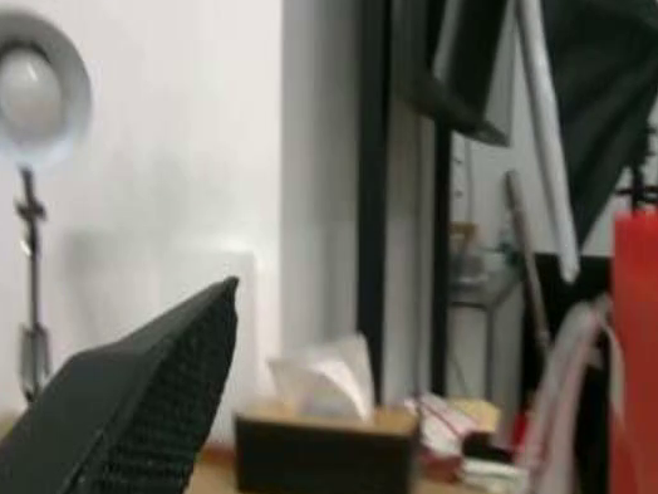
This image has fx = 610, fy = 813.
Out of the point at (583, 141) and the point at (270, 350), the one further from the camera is the point at (583, 141).
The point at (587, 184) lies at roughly 1228 millimetres from the camera.
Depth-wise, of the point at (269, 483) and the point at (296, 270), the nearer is the point at (269, 483).
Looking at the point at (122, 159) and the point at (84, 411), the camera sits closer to the point at (84, 411).
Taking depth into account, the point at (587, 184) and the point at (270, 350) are 739 millimetres apart.
